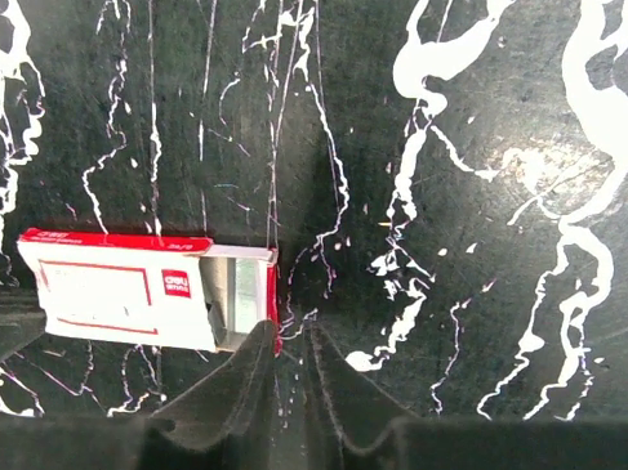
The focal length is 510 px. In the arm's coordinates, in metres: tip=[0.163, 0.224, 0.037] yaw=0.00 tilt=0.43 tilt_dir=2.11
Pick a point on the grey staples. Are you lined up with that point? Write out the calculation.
Grey staples: pixel (246, 294)
Going straight down, the gripper lands at: (305, 292)
Gap right in the image: about -0.019 m
Gap up in the image: about 0.001 m
Image right, in the arm's axes = (cos(yaw), sin(yaw)) = (cos(0.00), sin(0.00)) = (1.000, 0.000)
Image up, in the arm's axes = (-sin(yaw), cos(yaw)) = (0.000, 1.000)
Move = gap right * image right + gap up * image up = -0.019 * (1.000, 0.000) + 0.001 * (0.000, 1.000) = (-0.019, 0.001) m
New position = tip + move = (0.163, 0.224) + (-0.019, 0.001) = (0.144, 0.225) m
Distance to move = sqrt((-0.019)^2 + 0.001^2) = 0.019 m
Lined up (within 0.02 m)? 0.019 < 0.02, so yes
